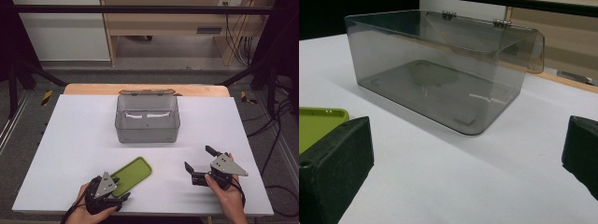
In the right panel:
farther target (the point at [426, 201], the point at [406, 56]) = The point at [406, 56]
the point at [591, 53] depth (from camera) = 119.3 centimeters
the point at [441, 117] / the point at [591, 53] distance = 131.0 centimeters
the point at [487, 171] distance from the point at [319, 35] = 110.5 centimeters
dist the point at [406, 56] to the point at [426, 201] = 15.5 centimeters
